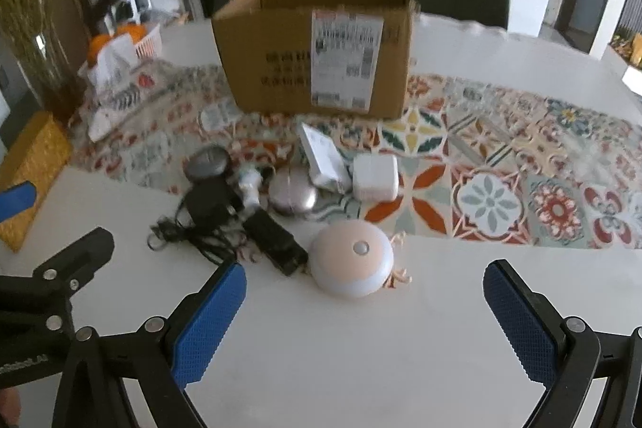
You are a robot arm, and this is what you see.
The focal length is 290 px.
To guard the dark round puck at x=209, y=161 against a sideways collision with the round pink lamp at x=352, y=258, on which side of the dark round puck at x=209, y=161 should a bumper go, right or left? -> right
If you cropped inward from the left edge of this photo, which would be cut off first, the patterned runner at x=526, y=175 or the round pink lamp at x=352, y=258? -> the round pink lamp
Would moving the gripper leftward in the image take it from the white adapter at x=376, y=176 toward the patterned runner at x=526, y=175? -> no
